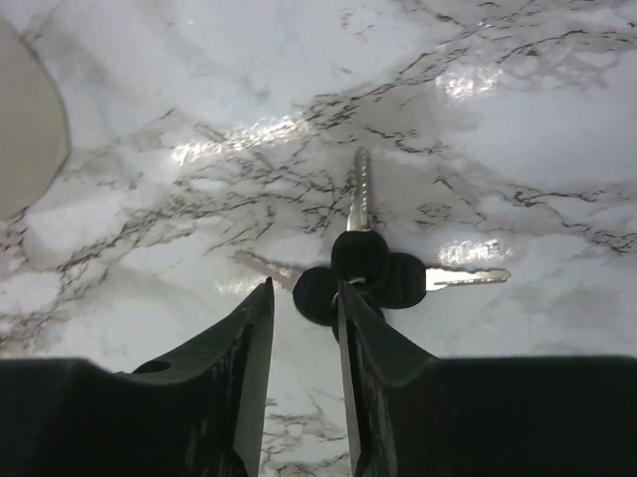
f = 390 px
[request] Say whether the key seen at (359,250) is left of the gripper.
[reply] No.
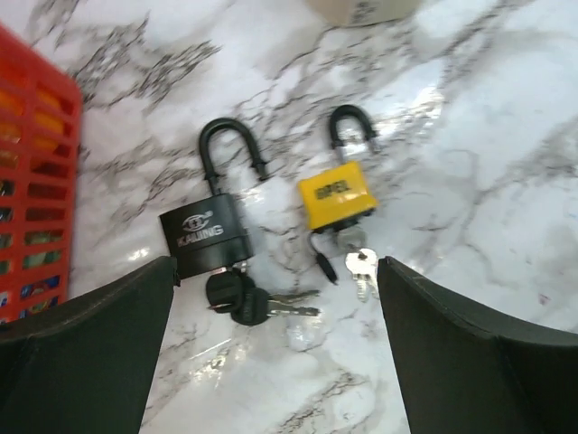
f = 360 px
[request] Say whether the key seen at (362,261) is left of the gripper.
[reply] No.
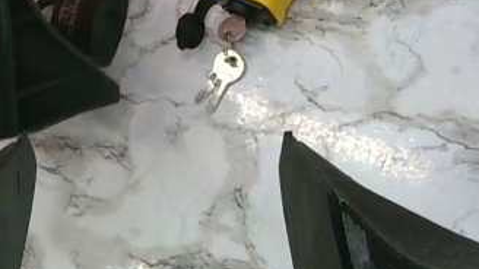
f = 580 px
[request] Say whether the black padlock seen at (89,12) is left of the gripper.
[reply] Yes.
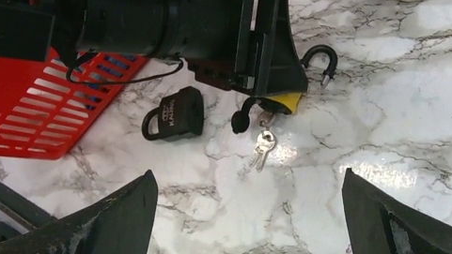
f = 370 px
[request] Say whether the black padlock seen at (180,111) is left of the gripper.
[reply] Yes.
